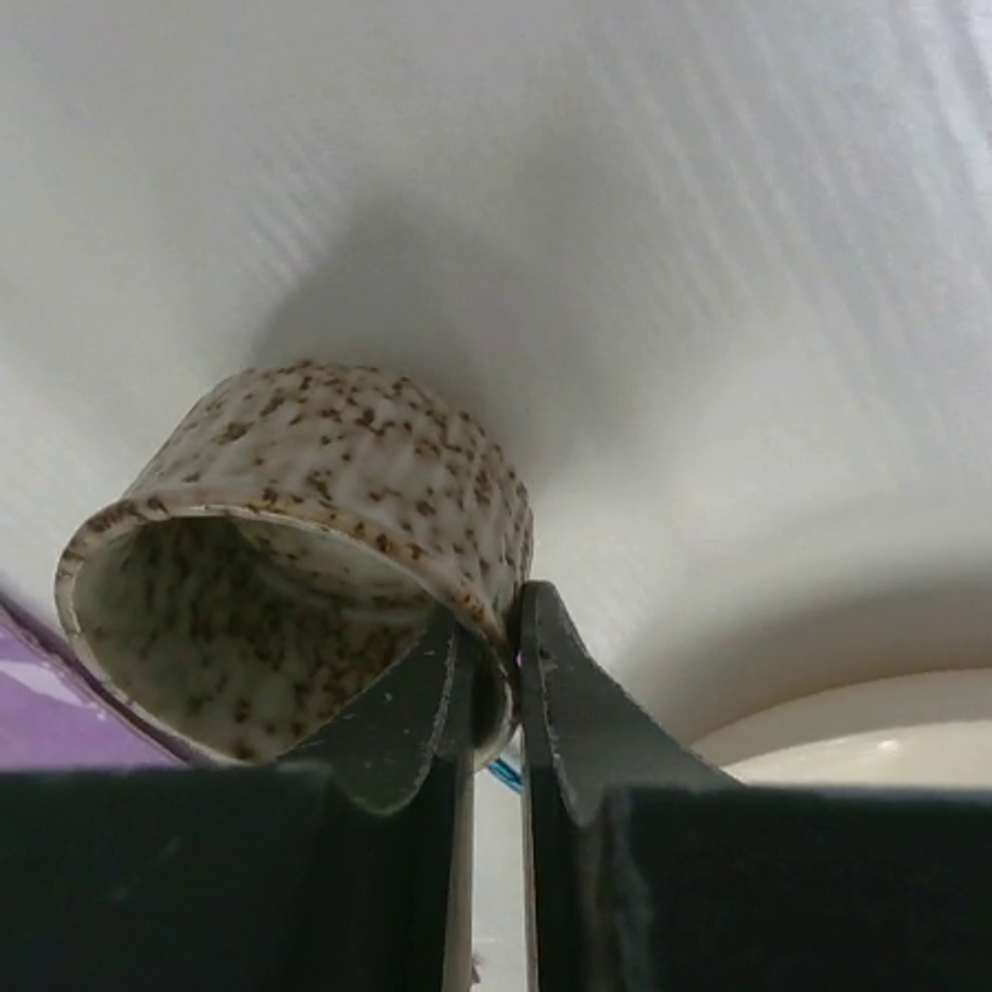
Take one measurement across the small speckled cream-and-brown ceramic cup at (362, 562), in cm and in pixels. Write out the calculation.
Physical span ≈ 6.9 cm
Edge pixels: (60, 560), (528, 564)
Span in pixels = √((528 - 60)² + (564 - 560)²) = 468 px
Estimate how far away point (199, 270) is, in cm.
14.5
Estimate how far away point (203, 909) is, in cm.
3.1
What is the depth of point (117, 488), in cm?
18.4
